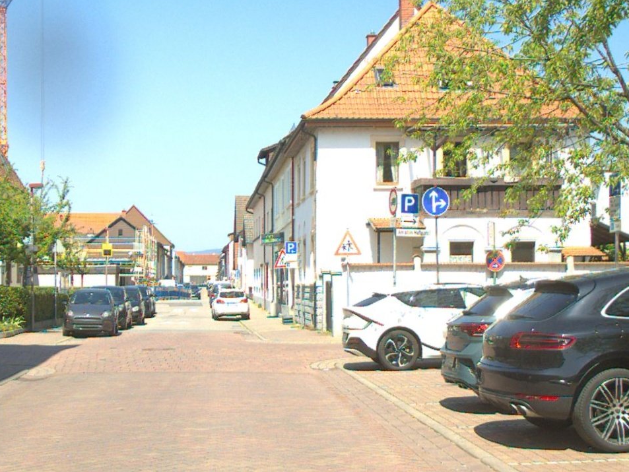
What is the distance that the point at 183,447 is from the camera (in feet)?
32.7

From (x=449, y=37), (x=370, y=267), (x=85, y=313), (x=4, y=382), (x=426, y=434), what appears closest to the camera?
(x=426, y=434)

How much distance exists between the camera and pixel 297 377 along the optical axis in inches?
720

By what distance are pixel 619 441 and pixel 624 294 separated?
4.24ft

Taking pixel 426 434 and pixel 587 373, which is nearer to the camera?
pixel 587 373

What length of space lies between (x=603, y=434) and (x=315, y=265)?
2839 cm

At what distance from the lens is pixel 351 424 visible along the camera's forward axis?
11.9 meters

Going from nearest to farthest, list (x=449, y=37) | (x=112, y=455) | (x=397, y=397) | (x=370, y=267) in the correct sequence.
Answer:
(x=112, y=455), (x=397, y=397), (x=449, y=37), (x=370, y=267)

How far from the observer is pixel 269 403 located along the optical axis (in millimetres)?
14168

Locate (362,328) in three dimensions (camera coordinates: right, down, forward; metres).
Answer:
(0.88, 1.64, 19.95)

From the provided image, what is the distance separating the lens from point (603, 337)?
978 cm

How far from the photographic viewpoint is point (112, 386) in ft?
54.5

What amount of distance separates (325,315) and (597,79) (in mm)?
14841

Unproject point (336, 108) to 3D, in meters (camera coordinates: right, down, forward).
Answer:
(0.74, -4.04, 35.92)

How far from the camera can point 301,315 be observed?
38.3 m

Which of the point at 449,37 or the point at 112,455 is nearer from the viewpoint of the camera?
the point at 112,455

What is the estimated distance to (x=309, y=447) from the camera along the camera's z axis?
1016 centimetres

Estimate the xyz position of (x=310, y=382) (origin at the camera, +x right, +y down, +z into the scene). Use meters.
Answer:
(-0.06, 2.30, 17.52)

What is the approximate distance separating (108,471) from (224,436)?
2258 millimetres

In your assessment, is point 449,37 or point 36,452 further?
point 449,37

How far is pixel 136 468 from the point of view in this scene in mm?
8848

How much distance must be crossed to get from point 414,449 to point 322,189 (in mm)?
25876

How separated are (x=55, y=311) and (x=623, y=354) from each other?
3380 cm
